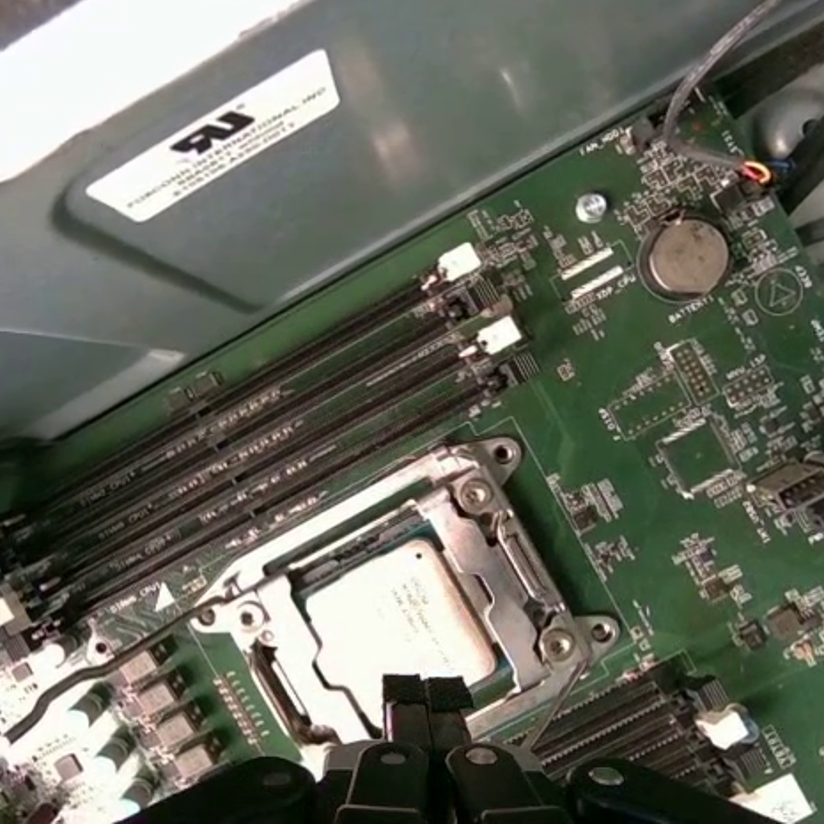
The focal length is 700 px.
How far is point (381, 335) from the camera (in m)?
0.188
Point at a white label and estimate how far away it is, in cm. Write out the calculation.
Pixel: (268, 114)
Edges: (110, 207), (332, 74)
Apparent size = √((332 - 110)² + (207 - 74)²) = 259 px
True size ≈ 3.0 cm
Distance = focal length · true size / apparent size = 700 · 3.0 / 259 = 8.1 cm
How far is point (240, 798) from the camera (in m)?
0.094
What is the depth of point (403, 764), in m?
0.106
